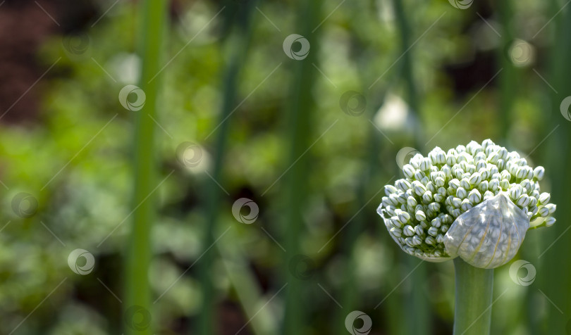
- How much is the width of the white papery sheath? Tell me briefly.
- Roughly 2.2 centimetres.
- The cluster of unopened buds is how far from the camera? Tell me briefly.
- Depth: 27.2 centimetres.
- What's the as-the-crow-flies distance from the cluster of unopened buds located at [459, 193] to the white papery sheath located at [488, 233]? Tell me briefly.
- Straight line: 1.9 centimetres.
- How far does the cluster of unopened buds extend at its longest? Tell me briefly.
- 4.7 centimetres or so.
